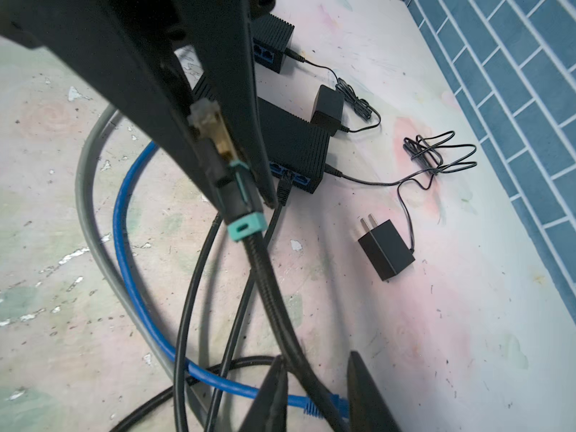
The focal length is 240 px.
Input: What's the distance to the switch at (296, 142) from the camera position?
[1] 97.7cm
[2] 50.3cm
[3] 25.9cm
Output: [3] 25.9cm
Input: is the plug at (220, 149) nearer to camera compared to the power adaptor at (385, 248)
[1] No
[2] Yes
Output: [2] Yes
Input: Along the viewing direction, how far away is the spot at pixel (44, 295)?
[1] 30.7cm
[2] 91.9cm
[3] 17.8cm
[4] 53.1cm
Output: [3] 17.8cm
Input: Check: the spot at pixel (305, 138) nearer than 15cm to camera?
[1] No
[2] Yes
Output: [1] No
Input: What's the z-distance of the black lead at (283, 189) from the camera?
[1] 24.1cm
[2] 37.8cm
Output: [1] 24.1cm
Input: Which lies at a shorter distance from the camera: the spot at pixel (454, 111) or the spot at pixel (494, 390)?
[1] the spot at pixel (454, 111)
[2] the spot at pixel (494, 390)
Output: [2] the spot at pixel (494, 390)
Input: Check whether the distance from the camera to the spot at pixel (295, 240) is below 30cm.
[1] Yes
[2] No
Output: [1] Yes
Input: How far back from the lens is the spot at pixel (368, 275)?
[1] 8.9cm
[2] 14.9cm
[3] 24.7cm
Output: [3] 24.7cm
